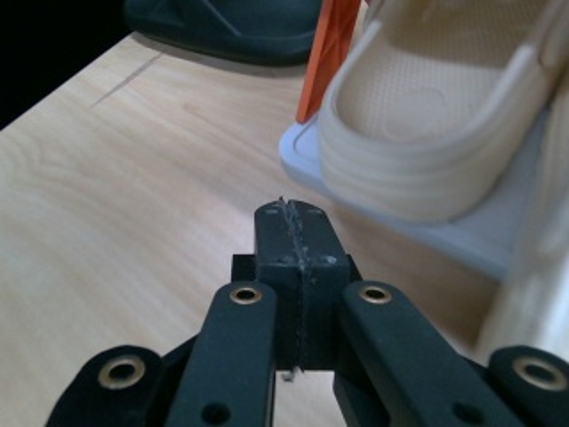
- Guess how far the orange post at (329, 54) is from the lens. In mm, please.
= 235
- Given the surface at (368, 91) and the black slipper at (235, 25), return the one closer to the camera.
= surface at (368, 91)
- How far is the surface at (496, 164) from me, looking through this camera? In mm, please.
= 167
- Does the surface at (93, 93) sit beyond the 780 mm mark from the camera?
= nope
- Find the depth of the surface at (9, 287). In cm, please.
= 23.2
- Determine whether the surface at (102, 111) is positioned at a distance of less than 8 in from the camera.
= nope
